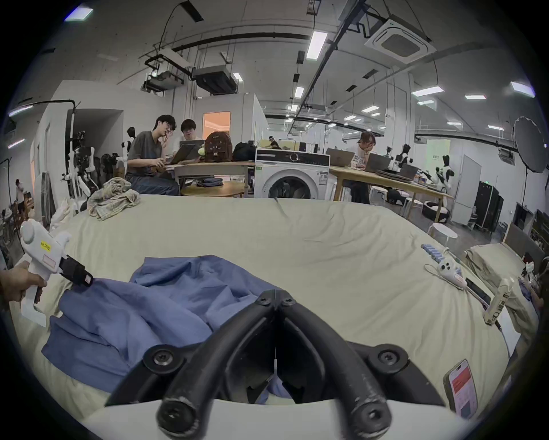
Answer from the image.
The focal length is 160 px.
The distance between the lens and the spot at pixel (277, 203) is 78.6 cm.
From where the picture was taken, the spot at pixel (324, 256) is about 39.6 cm away.
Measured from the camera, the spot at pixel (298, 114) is 676.7 cm away.
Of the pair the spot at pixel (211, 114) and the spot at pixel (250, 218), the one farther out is the spot at pixel (211, 114).
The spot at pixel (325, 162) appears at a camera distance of 116.3 cm.
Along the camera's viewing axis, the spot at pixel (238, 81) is 480.8 cm out.
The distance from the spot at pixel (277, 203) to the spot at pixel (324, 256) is 44.1 cm.
